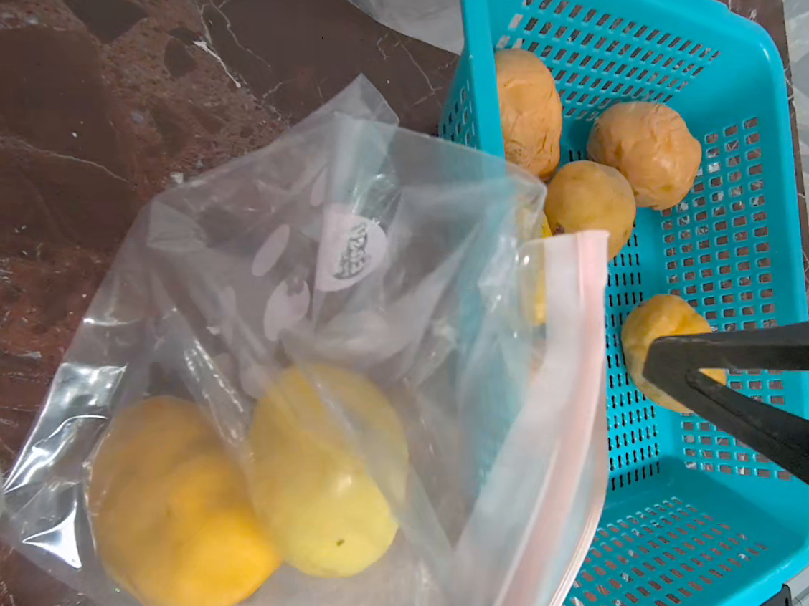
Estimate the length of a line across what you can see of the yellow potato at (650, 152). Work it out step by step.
Actual size ≈ 8.3 cm
Edge pixels: (607, 109), (689, 190)
Apparent size = √((689 − 607)² + (190 − 109)²) = 115 px
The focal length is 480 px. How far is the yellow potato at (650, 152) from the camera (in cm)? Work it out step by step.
Distance = focal length × actual size ÷ apparent size = 480 × 8.3 ÷ 115 = 34.6 cm
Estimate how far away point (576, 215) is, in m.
0.30
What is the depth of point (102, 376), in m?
0.22
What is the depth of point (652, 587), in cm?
30.6
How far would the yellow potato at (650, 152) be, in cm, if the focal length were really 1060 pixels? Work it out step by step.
Distance = focal length × actual size ÷ apparent size = 1060 × 8.3 ÷ 115 = 76.5 cm
